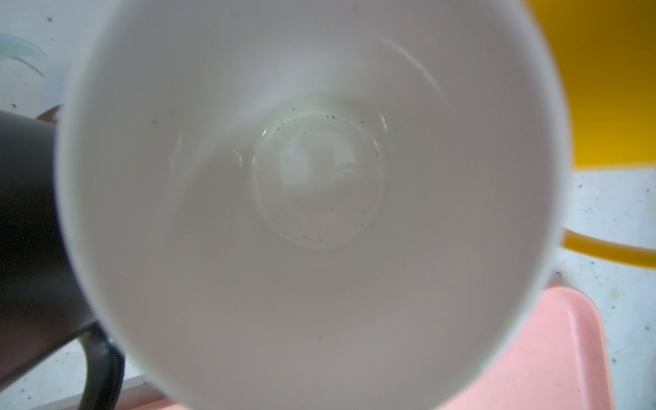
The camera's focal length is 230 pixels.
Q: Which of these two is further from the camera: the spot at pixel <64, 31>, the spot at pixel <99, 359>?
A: The spot at pixel <64, 31>
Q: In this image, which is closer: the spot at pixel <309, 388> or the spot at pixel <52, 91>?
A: The spot at pixel <309, 388>
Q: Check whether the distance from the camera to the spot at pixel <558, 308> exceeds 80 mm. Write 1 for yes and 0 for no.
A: 1
